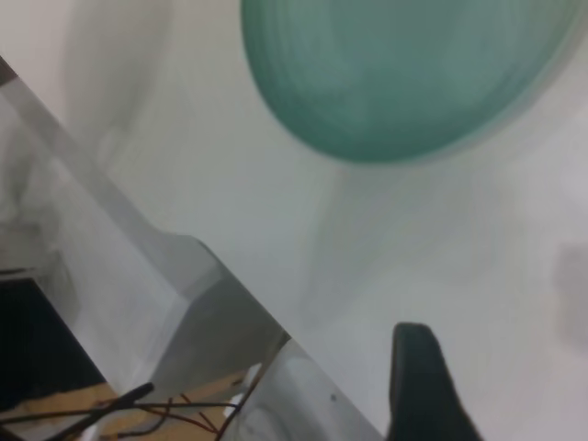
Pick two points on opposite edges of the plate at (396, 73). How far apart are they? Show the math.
Physical span ≈ 16.4 cm
Edges: (254, 81), (533, 81)
Span in the image = 533 - 254 = 279 px
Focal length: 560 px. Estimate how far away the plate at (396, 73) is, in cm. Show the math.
Distance = focal length · physical span / span in the image = 560 · 16.4 / 279 = 32.9 cm
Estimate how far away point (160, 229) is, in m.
0.44
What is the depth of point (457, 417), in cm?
8.8
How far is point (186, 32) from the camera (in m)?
0.41
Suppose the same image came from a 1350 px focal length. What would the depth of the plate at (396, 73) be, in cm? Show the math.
Distance = focal length · physical span / span in the image = 1350 · 16.4 / 279 = 79.4 cm
